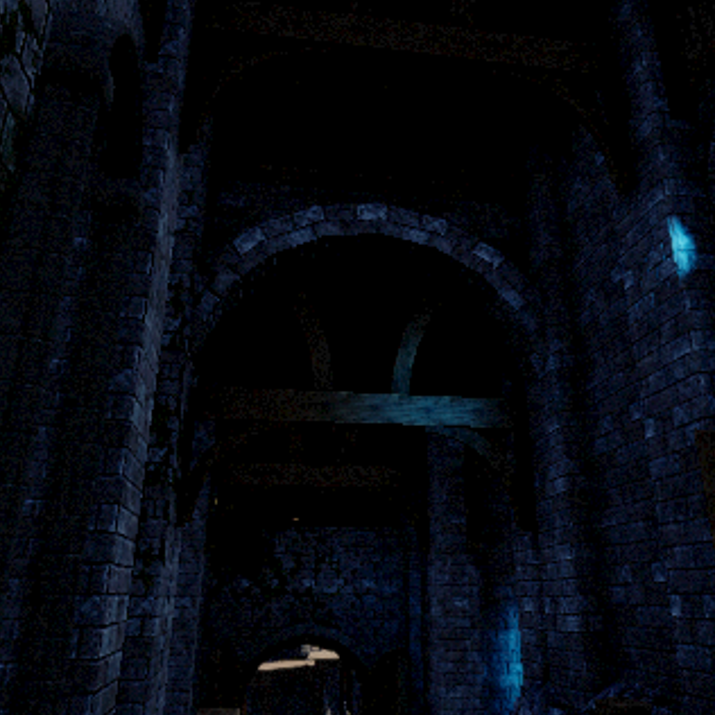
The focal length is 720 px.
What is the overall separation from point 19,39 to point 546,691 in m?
8.73

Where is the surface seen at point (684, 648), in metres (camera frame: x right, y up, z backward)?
(2.69, -2.34, -6.08)

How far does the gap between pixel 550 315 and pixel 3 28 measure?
307 inches

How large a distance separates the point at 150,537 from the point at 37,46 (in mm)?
6041

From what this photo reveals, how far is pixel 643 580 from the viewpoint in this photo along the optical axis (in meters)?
7.29

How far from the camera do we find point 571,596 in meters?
8.27

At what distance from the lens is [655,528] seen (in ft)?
23.2

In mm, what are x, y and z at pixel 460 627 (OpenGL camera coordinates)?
(1971, -4964, -14067)

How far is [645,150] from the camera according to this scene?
678 cm

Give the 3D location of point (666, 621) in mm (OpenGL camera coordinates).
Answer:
(2879, -2398, -6878)

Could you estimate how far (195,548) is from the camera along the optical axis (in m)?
13.9

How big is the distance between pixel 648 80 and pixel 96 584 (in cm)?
646

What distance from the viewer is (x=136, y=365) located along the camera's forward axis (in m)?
5.34

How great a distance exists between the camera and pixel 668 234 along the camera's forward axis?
250 inches

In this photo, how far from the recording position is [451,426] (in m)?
9.72

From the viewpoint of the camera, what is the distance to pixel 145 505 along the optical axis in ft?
25.8

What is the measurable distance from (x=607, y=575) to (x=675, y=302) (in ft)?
11.0

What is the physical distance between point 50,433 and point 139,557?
3.88 meters
